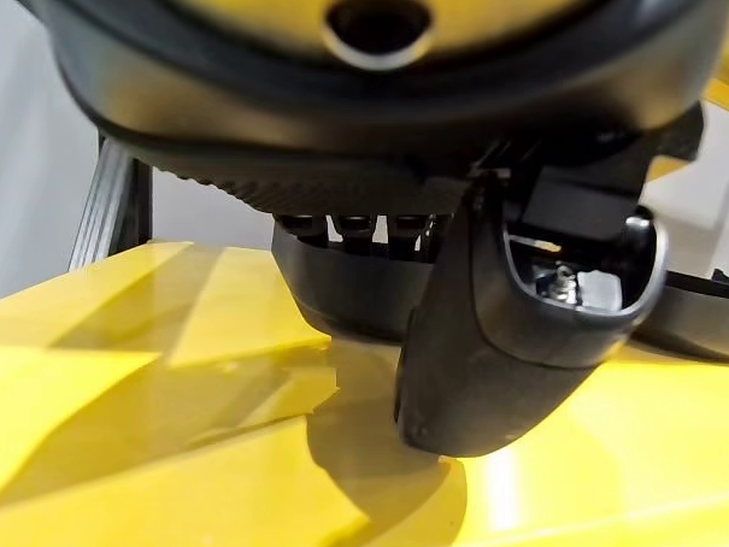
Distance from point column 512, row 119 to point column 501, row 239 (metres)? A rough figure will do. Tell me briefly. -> Taking depth into account, point column 501, row 239 and point column 512, row 119 are 0.02 metres apart.
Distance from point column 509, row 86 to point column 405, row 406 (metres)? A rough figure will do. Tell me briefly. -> Taking depth into account, point column 405, row 406 and point column 509, row 86 are 0.07 metres apart.
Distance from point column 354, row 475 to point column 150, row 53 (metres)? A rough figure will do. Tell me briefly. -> Taking depth into account, point column 150, row 53 and point column 354, row 475 are 0.10 metres apart.
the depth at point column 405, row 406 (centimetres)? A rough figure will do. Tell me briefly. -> From where the picture was taken, point column 405, row 406 is about 9 centimetres away.
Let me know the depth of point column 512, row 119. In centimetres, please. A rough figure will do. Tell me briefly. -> Measured from the camera, point column 512, row 119 is 5 centimetres away.
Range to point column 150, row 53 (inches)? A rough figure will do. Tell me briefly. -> The camera sees point column 150, row 53 at a depth of 2 inches.
